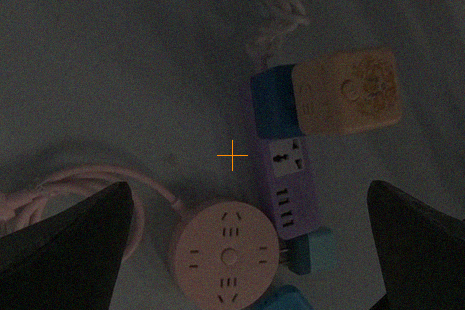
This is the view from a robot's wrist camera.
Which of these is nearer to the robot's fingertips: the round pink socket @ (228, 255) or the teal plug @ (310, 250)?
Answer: the round pink socket
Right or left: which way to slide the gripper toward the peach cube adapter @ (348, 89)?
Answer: right
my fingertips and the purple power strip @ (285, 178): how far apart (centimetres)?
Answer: 23.8 centimetres
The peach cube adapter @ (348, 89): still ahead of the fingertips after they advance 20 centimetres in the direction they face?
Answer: no
